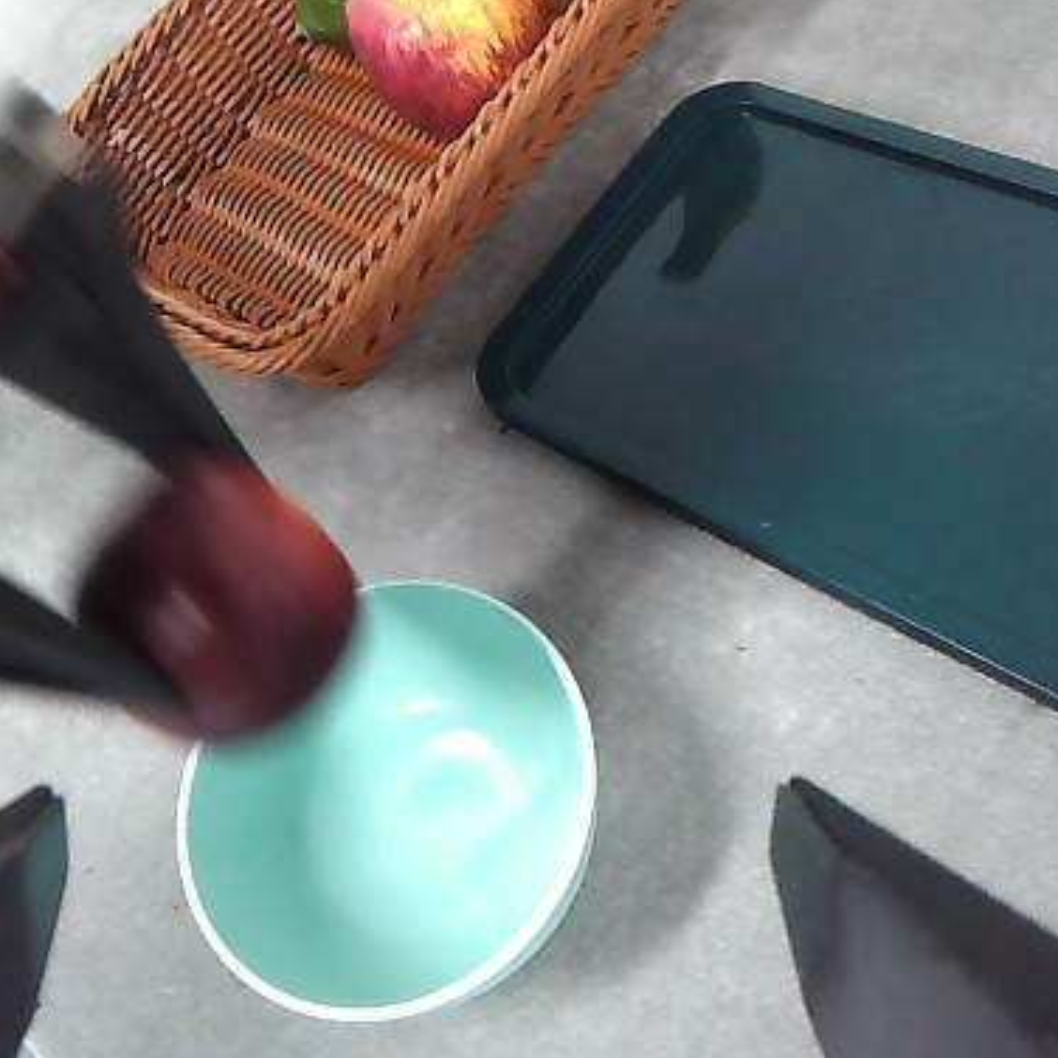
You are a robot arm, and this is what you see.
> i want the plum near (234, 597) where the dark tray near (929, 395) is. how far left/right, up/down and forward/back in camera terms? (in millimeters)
192 to the right, then 53 up, then 165 forward
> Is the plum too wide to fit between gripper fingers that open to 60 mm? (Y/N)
N.
